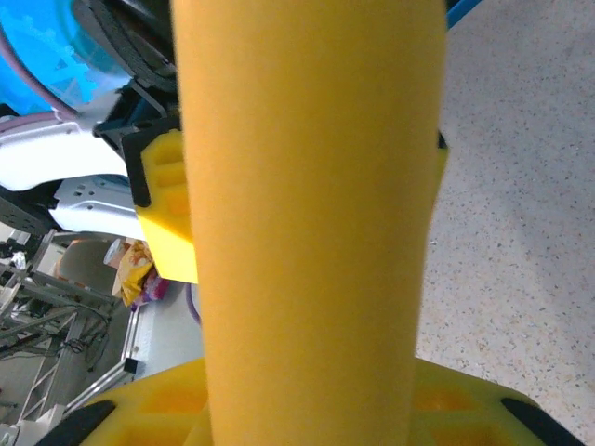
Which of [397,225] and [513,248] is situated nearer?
[397,225]

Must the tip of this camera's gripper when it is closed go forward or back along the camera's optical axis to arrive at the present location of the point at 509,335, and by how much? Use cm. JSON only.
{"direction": "forward", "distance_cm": 21.6}

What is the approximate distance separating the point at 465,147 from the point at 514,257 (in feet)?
0.537

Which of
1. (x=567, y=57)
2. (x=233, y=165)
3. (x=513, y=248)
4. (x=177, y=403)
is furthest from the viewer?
(x=567, y=57)

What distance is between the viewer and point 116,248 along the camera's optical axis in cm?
92.0

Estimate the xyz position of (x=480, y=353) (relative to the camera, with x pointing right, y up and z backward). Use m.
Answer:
(0.160, -0.112, -0.318)

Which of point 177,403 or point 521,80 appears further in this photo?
point 521,80

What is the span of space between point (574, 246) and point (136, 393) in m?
0.358

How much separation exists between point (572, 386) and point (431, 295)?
137 mm

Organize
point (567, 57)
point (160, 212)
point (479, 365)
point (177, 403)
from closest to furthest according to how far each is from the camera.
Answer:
1. point (177, 403)
2. point (160, 212)
3. point (479, 365)
4. point (567, 57)

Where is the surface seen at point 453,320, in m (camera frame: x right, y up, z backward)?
(0.149, -0.090, -0.349)

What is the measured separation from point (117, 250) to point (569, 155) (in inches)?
36.65

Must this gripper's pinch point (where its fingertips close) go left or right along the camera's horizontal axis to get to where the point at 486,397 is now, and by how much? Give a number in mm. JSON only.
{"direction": "right", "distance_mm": 32}

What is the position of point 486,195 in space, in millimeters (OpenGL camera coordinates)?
(202, 34, -389)

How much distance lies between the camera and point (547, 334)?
0.290m

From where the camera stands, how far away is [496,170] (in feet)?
1.295

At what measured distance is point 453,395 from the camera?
6.8 centimetres

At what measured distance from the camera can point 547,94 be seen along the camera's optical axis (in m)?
0.398

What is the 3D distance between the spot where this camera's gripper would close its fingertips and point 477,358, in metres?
0.285

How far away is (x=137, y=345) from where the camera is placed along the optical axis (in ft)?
2.693

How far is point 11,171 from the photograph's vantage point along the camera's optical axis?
35.2 centimetres

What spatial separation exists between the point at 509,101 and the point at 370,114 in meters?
0.475

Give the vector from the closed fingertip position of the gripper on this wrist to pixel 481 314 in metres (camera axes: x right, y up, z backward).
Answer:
(0.166, -0.046, -0.240)

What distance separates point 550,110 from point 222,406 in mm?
460

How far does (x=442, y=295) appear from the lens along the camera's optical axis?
0.369m

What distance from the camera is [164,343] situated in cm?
73.3

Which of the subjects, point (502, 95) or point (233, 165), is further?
point (502, 95)
